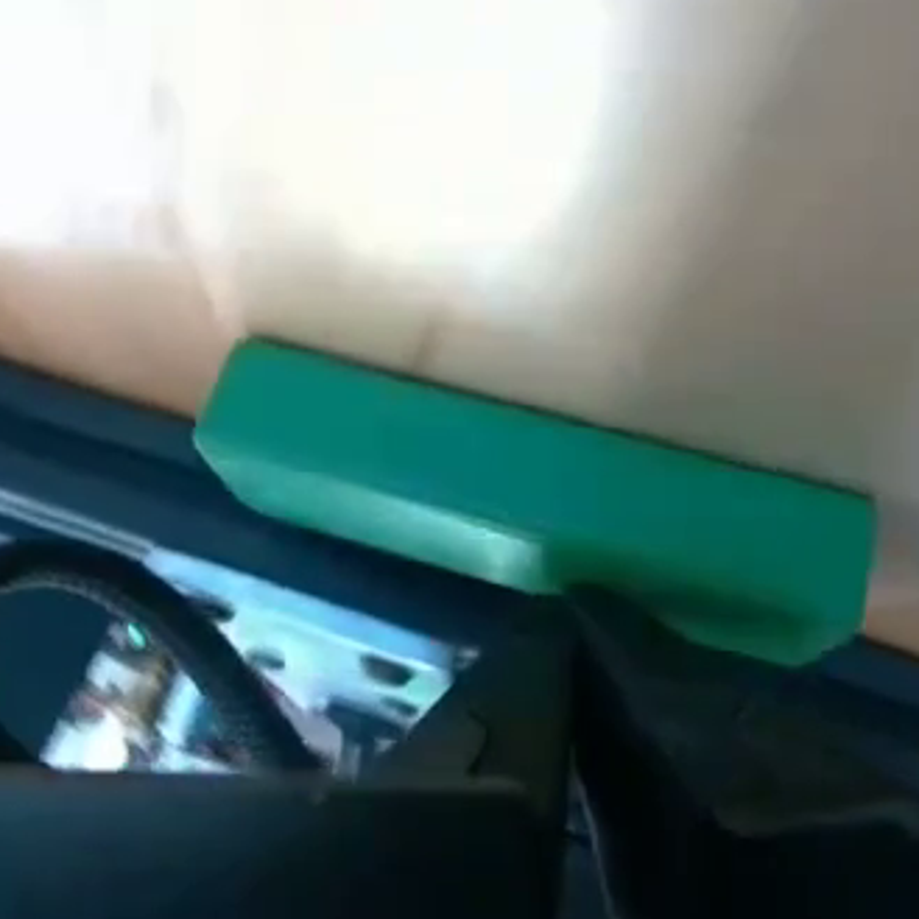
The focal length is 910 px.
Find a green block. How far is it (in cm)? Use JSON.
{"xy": [504, 493], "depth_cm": 9.2}
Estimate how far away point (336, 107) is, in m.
0.062
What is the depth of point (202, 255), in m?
0.087
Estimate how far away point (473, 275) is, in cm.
7.6
